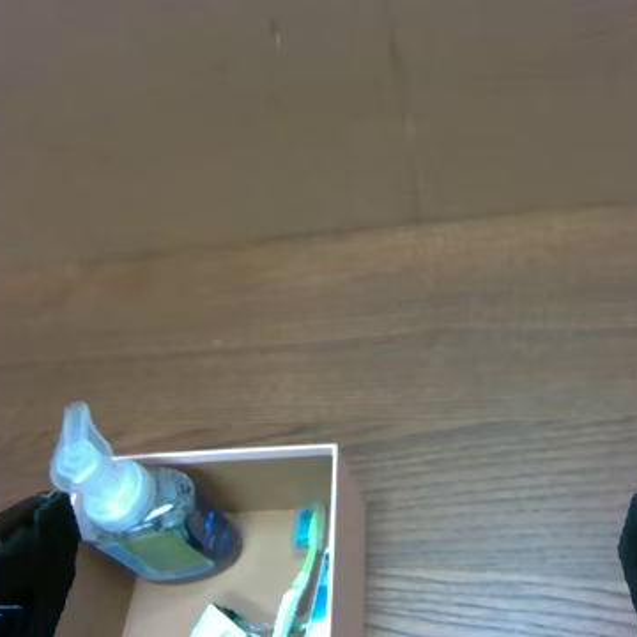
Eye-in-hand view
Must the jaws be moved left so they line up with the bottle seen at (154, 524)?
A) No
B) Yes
B
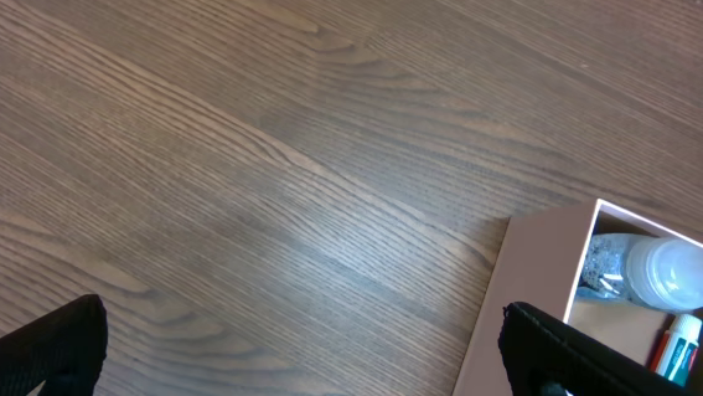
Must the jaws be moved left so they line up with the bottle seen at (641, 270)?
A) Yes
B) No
B
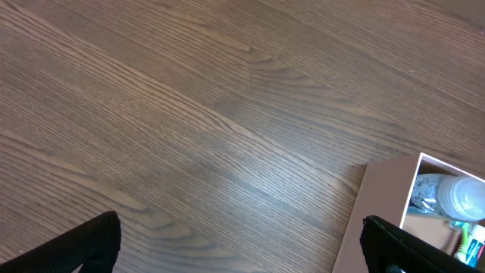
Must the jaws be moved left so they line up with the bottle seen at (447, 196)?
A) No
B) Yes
A
